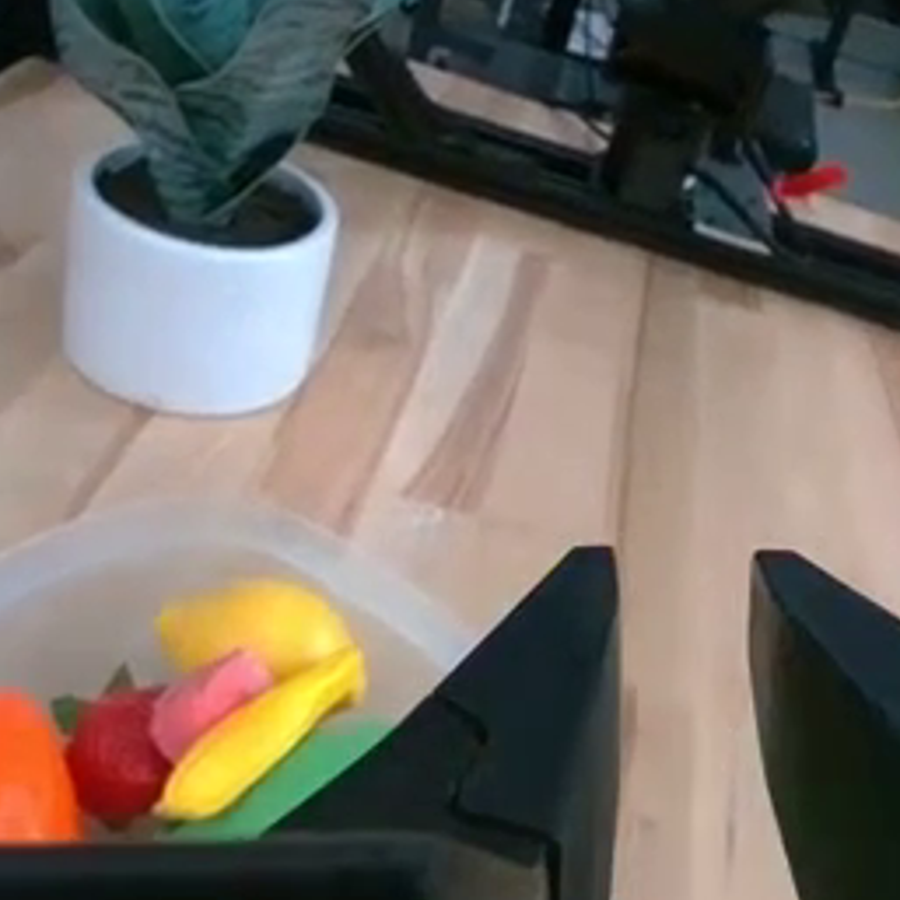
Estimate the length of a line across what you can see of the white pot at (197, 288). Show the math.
Real size ≈ 9.5 cm
Edges: (64, 266), (324, 304)
Apparent size = sqrt((324 - 64)^2 + (304 - 266)^2) = 263 px
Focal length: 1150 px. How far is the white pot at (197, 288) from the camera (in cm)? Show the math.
Distance from the camera = focal length * real size / apparent size = 1150 * 9.5 / 263 = 41.5 cm
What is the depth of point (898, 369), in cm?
65.4
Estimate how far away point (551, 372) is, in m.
0.541
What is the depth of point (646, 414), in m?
0.536
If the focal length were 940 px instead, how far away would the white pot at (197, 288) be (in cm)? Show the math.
Distance from the camera = focal length * real size / apparent size = 940 * 9.5 / 263 = 34.0 cm
